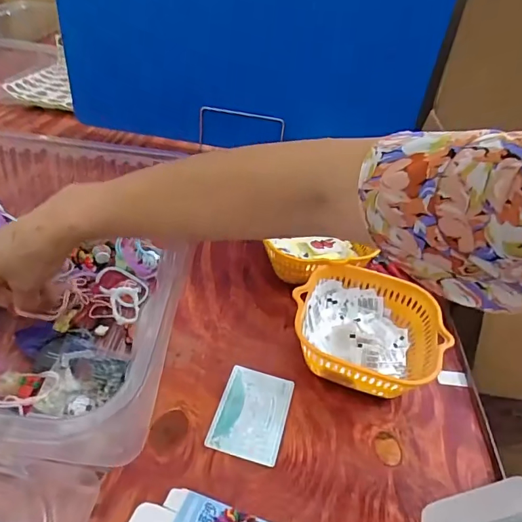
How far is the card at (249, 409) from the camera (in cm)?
38.7
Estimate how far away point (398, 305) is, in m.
0.398
